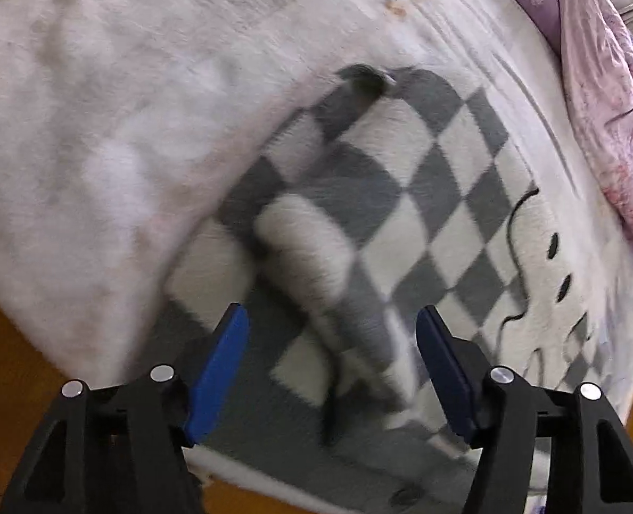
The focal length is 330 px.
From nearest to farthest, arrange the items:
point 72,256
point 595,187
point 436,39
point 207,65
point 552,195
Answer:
point 72,256
point 207,65
point 436,39
point 552,195
point 595,187

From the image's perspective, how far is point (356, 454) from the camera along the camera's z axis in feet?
0.80

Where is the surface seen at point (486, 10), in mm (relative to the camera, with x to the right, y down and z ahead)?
(289, -415, 378)

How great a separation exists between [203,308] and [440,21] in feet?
1.39

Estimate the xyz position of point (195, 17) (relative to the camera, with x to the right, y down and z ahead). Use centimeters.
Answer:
(-10.8, -19.9, 20.8)

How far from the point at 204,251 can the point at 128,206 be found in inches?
2.59

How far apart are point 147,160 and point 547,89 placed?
64.6 centimetres

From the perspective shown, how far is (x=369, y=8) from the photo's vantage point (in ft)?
0.89

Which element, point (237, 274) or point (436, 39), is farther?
point (436, 39)

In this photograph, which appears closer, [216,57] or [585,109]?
[216,57]

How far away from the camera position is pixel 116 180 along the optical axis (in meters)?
0.19

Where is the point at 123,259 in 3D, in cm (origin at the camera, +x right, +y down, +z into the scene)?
(-13.0, 0.5, 19.2)

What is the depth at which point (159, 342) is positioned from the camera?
18.7 centimetres

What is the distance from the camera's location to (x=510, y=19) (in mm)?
408

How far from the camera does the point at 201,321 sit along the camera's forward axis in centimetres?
19.4

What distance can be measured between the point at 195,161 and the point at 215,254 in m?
0.07

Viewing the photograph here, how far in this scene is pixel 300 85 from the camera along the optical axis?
0.794 ft

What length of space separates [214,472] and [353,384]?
0.13 m

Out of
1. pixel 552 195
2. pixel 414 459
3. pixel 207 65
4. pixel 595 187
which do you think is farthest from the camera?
pixel 595 187

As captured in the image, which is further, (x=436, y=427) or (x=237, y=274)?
(x=436, y=427)

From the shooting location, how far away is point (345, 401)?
0.766 ft

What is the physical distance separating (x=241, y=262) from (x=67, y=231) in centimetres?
12.7

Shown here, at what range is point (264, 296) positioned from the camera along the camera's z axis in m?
0.21
